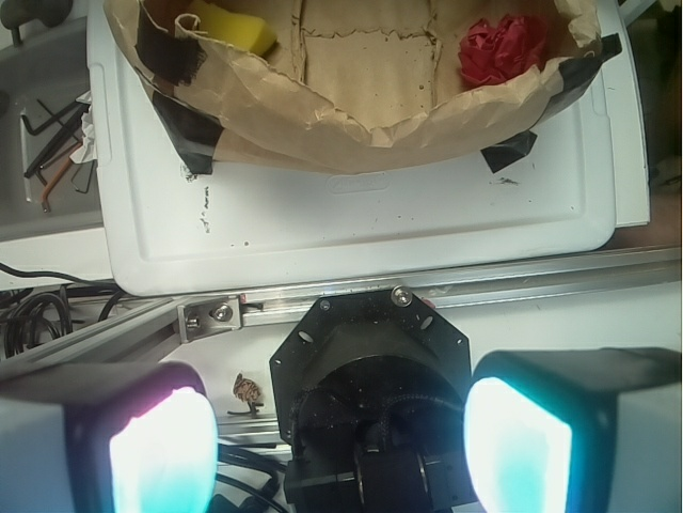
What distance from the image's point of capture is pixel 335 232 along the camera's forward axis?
29.5cm

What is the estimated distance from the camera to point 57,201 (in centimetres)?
38.4

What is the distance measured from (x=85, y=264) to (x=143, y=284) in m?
0.077

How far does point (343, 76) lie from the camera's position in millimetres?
293

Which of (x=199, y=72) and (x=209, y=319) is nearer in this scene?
(x=199, y=72)

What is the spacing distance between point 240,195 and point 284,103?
147mm

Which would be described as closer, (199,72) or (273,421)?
(199,72)

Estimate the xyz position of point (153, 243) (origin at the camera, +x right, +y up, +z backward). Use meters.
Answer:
(-0.148, 0.016, -0.300)

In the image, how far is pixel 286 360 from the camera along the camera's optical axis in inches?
11.52

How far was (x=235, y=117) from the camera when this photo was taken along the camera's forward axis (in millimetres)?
181

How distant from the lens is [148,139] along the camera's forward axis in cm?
30.1

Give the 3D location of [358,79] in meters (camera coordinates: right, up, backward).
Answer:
(0.028, 0.153, -0.293)

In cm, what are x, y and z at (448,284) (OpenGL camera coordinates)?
(10.3, -2.0, -29.1)

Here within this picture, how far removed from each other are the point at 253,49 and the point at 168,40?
13.7cm

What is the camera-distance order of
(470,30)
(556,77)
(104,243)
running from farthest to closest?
(104,243) → (470,30) → (556,77)

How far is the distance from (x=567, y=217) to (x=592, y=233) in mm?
26

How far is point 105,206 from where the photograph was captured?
0.986 feet

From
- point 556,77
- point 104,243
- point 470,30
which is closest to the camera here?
point 556,77

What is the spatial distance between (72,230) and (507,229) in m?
0.397

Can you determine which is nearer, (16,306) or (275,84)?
(275,84)

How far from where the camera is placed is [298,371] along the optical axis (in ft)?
0.936

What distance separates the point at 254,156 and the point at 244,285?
11.3 cm

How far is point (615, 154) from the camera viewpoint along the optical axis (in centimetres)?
28.6
